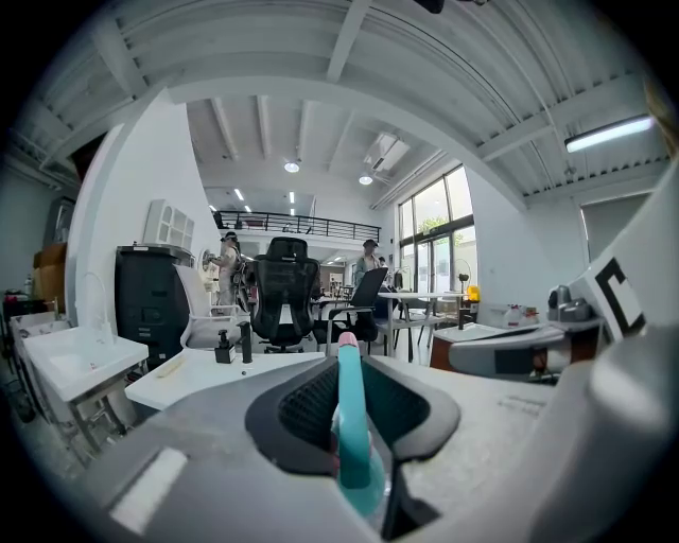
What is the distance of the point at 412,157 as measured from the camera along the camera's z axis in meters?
4.18

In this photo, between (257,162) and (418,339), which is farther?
(257,162)

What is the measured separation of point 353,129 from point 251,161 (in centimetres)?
397.7

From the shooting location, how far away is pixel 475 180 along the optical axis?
2818 mm

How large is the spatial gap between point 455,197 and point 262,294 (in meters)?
5.07

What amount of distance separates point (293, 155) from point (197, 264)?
4.92 metres

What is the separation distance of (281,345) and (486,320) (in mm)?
3920

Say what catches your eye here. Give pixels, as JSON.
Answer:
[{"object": "spray bottle", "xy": [349, 423]}]

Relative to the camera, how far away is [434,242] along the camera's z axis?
4.57 m

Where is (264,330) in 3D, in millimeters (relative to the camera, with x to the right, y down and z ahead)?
(-584, 426, 1104)

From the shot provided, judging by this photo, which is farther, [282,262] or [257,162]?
[257,162]

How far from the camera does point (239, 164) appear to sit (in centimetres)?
483.0

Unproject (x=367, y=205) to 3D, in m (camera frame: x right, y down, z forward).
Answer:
(1.085, -2.945, 6.476)

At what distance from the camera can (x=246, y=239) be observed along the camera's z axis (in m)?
5.14

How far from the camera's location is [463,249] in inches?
141.68

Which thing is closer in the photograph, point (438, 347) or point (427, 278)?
point (438, 347)

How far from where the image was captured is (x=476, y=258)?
301.0 centimetres

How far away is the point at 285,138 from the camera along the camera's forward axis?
13.790 ft
